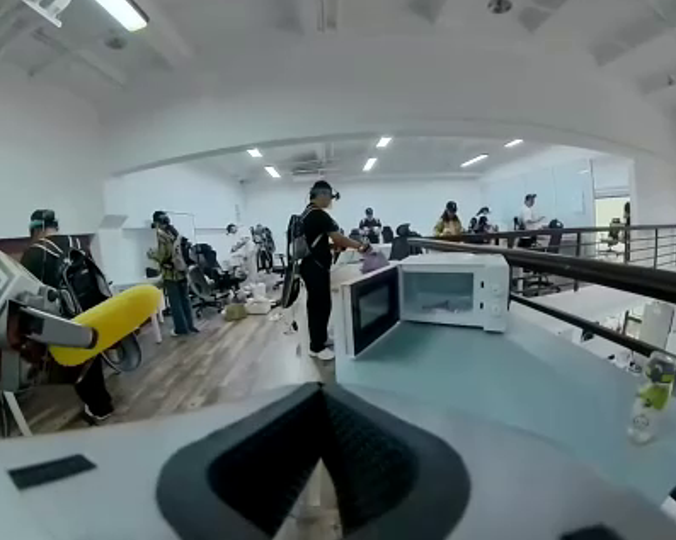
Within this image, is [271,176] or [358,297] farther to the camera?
[271,176]

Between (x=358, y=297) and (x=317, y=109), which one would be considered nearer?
(x=358, y=297)

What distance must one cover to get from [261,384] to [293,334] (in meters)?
1.04

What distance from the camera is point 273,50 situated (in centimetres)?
212.4

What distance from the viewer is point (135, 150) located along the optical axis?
230.2 centimetres

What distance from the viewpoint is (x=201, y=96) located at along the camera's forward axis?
2212 millimetres

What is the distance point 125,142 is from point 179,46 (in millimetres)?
1289

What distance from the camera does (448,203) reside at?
380.1cm

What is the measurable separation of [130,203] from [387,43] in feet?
12.11

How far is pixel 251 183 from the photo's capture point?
4.74 metres

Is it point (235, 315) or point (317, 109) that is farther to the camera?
point (235, 315)

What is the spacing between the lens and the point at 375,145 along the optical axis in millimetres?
4451

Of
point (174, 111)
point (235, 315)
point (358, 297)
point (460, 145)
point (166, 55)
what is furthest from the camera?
point (460, 145)

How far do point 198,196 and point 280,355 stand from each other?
3.63 meters

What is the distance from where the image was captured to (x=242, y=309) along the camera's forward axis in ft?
12.02

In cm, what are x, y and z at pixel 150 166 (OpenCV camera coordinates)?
(-215.4, -117.3, 240.7)

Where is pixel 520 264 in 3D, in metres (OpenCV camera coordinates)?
(0.823, -0.013, 1.034)

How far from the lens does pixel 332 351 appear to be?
237.4 centimetres

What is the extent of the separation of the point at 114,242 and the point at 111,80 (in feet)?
6.39

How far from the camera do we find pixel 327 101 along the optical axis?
226.9 centimetres

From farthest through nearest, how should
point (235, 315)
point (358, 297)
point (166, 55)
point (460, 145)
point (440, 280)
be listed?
point (460, 145) → point (235, 315) → point (166, 55) → point (440, 280) → point (358, 297)

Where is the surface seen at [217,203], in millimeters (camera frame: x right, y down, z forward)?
(-2531, -1374, 4949)

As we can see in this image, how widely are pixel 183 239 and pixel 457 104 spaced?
3560 mm
